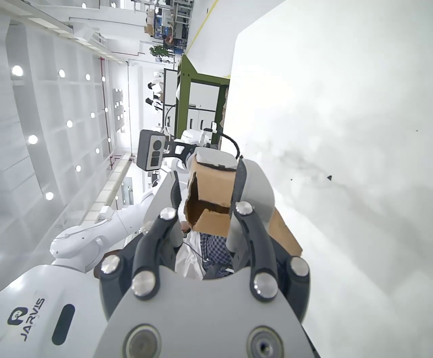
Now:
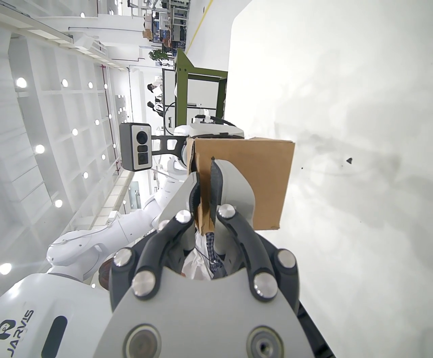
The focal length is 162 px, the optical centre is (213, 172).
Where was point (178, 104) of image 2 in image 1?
[180, 107]
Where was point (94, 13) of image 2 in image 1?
[96, 5]
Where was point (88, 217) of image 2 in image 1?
[79, 211]
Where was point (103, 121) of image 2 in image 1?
[98, 114]
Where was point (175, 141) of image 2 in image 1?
[182, 147]
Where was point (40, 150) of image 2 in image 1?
[33, 140]
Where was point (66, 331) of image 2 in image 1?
[74, 318]
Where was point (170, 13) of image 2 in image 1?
[173, 10]
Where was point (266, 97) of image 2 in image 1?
[264, 112]
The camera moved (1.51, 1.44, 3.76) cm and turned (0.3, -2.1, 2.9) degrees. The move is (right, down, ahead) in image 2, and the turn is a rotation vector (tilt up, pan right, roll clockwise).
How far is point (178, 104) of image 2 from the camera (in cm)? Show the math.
In image 1: (180, 107)
Lens distortion: small
Without the rotation = (180, 107) rotated by (-0.3, 2.1, -2.9) degrees = (183, 110)
Parallax in y = 110 − 104 = 6 px, too small to triangulate
Depth by eye ≈ 84.2 cm
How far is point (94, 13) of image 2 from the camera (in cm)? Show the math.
In image 1: (96, 5)
Lens distortion: too large to triangulate
Depth by eye ≈ 434.9 cm
